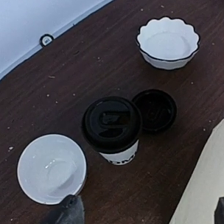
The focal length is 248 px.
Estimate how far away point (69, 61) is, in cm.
56.0
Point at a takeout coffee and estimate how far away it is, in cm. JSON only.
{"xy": [112, 131], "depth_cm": 32.7}
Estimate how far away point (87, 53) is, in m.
0.57
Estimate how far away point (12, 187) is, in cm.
38.6
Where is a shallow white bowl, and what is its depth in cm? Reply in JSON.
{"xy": [50, 168], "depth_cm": 39.2}
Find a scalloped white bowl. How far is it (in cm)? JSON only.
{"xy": [168, 42], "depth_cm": 57.5}
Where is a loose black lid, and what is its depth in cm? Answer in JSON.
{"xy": [155, 111], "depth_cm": 47.1}
